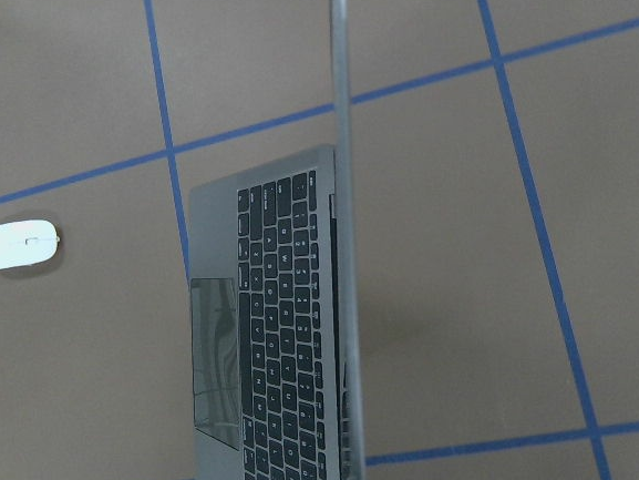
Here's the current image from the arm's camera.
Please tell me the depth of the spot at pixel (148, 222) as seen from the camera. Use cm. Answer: It's roughly 58.6 cm from the lens.
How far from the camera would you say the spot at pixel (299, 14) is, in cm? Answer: I'd say 56.9 cm.
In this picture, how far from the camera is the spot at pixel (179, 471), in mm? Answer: Around 551 mm.
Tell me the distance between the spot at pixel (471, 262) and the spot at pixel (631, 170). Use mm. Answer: About 173 mm apart.
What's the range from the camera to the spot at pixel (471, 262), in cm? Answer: It's roughly 50.9 cm from the lens.
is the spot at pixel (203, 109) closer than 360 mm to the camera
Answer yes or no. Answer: No.
